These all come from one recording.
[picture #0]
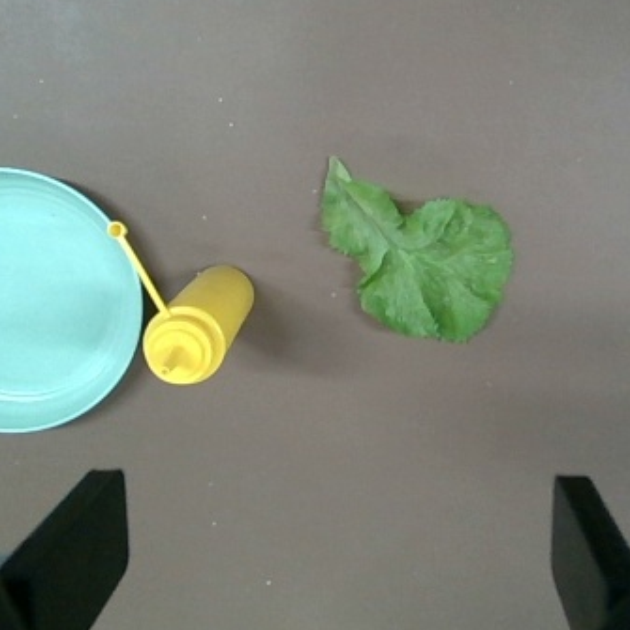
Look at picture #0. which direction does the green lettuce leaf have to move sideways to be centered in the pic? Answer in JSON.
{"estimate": "left"}

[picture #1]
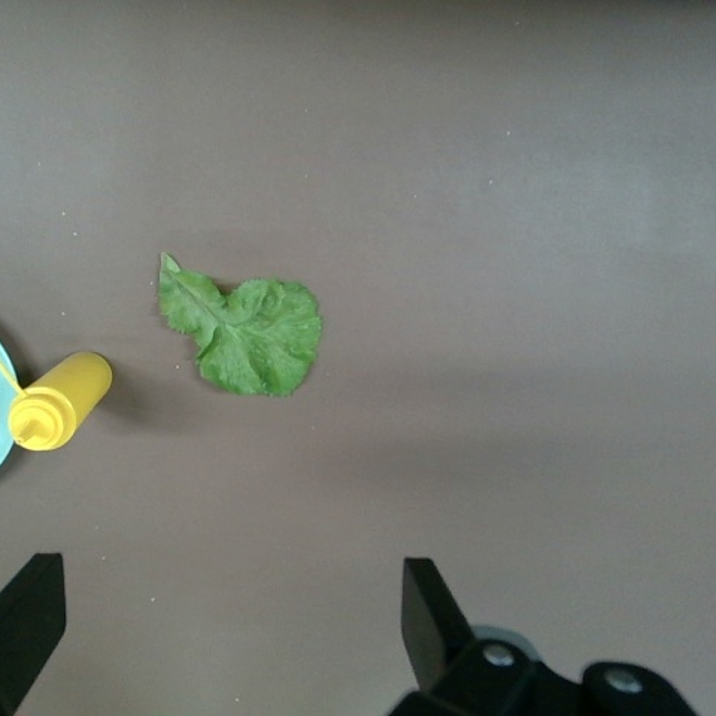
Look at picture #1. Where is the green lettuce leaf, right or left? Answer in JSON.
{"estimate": "left"}

